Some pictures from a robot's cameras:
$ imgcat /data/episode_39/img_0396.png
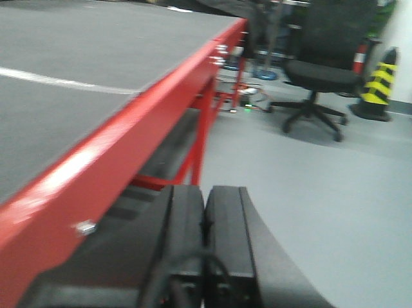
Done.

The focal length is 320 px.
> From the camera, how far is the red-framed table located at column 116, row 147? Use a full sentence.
The range from the camera to the red-framed table located at column 116, row 147 is 41.4cm.
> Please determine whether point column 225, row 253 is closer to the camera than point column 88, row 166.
yes
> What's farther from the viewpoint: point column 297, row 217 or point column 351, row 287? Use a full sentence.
In terms of distance to the camera, between point column 297, row 217 and point column 351, row 287 the larger belongs to point column 297, row 217.
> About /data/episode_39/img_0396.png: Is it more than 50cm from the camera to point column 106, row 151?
no
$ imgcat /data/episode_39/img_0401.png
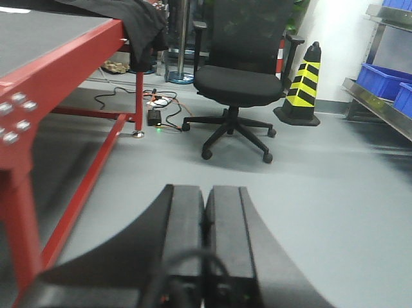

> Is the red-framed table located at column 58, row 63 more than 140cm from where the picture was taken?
no
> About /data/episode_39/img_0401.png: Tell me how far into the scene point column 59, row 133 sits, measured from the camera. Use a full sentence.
From the lens, point column 59, row 133 is about 198.1cm away.
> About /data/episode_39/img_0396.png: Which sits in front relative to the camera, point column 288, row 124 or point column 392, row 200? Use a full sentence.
Of point column 288, row 124 and point column 392, row 200, the lower depth value goes to point column 392, row 200.
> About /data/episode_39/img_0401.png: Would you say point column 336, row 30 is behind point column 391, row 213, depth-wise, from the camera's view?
yes
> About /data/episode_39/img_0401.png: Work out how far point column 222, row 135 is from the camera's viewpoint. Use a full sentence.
Looking through the camera, point column 222, row 135 is about 201.0cm away.
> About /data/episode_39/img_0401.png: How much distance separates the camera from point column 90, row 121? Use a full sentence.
Point column 90, row 121 has a depth from the camera of 217.2cm.
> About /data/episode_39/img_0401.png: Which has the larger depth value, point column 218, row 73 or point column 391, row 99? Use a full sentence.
For point column 218, row 73 versus point column 391, row 99, the deeper object is point column 391, row 99.
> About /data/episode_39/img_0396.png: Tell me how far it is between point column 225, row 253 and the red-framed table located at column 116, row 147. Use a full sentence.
Measured point to point, point column 225, row 253 and the red-framed table located at column 116, row 147 are 35.2cm apart.
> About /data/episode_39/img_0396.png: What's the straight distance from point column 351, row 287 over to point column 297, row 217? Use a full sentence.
The vector from point column 351, row 287 to point column 297, row 217 has a length of 40.2cm.
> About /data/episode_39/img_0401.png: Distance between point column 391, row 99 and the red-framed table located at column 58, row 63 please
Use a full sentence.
Measured point to point, point column 391, row 99 and the red-framed table located at column 58, row 63 are 227.8cm apart.
